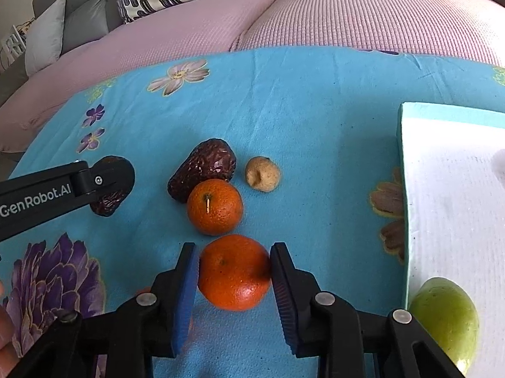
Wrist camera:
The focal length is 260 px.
Query: If a depth cutoff kept only the closer of the small tan fruit near (x=262, y=173) and the green fruit near (x=441, y=306), would the small tan fruit near (x=262, y=173) be kept?
Result: no
Query: Between the orange near (x=234, y=281) and the green fruit near (x=441, y=306), which has the larger pixel column number, counting from the image's left edge: the green fruit near (x=441, y=306) or the orange near (x=234, y=281)?
Result: the green fruit
Query: Would the small tan fruit near (x=262, y=173) need a longer hook than the green fruit near (x=441, y=306) to pull it in to the camera?
Result: yes
Query: In pixel coordinates with the origin at the top-left and y increasing downward, which has the smaller y value: the small tan fruit near (x=262, y=173) or the green fruit near (x=441, y=306)?
Result: the small tan fruit
Query: For someone opposite the camera, to bring the orange near (x=234, y=281) closer to the green fruit near (x=441, y=306), should I say move it to your right or left?
Result: left
